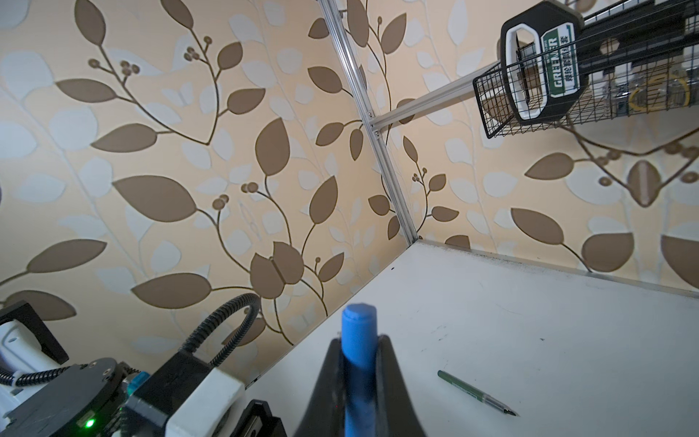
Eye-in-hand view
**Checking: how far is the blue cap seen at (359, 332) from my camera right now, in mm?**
I'd estimate 80 millimetres.

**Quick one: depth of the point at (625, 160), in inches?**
Its depth is about 15.7 inches.

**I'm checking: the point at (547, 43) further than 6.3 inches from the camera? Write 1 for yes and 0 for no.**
1

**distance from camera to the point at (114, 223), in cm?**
Somewhere near 52.3 centimetres.

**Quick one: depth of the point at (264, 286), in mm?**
I'd say 690 millimetres.

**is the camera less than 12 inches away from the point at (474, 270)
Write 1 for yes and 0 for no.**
0

